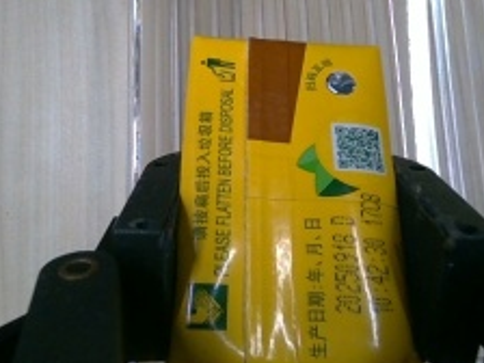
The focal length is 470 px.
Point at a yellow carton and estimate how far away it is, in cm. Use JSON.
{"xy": [292, 307], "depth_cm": 6.7}
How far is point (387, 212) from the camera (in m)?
0.075
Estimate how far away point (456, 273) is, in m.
0.062
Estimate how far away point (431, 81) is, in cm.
21.3
